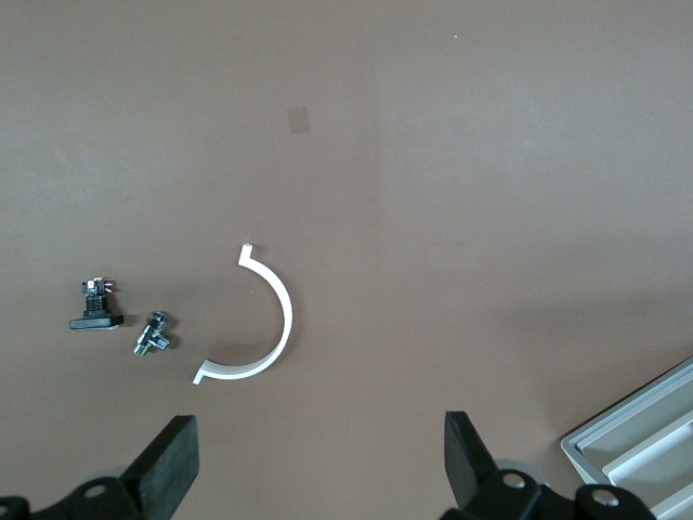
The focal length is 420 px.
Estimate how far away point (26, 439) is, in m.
0.57
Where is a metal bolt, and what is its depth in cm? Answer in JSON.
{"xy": [152, 334], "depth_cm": 54.3}
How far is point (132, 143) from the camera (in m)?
0.51
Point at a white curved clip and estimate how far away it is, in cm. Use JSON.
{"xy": [285, 325], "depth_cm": 54.1}
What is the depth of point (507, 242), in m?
0.55
